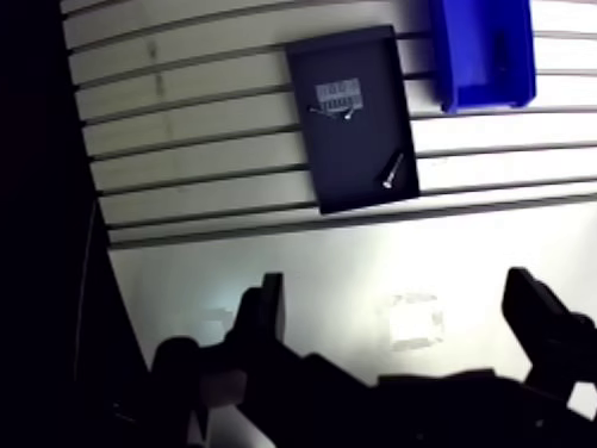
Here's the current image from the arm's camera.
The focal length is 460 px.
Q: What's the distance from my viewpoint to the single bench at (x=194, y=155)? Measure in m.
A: 0.568 m
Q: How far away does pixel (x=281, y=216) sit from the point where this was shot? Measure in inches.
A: 23.3 in
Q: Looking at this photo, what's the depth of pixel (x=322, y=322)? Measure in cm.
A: 63.4 cm
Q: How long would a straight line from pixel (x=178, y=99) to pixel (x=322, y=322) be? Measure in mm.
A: 358 mm
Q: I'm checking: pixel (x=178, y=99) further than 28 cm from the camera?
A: yes
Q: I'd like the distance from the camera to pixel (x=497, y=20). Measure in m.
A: 0.482 m
